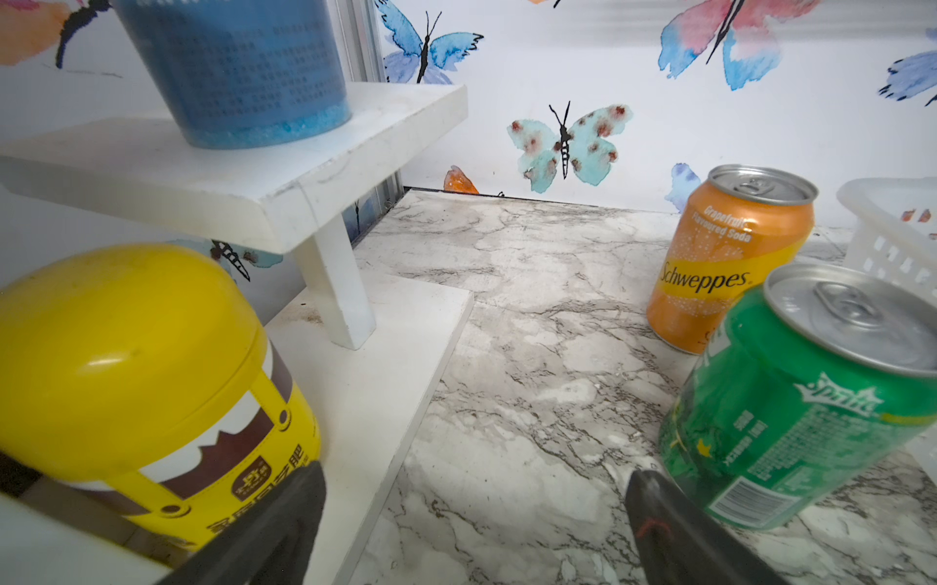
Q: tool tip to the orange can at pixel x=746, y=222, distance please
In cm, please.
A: about 19.7 cm
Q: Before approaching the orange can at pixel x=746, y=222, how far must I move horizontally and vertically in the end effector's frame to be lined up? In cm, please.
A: 15.2 cm to the right, 4.1 cm up
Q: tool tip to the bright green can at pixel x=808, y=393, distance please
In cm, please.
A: about 11.5 cm
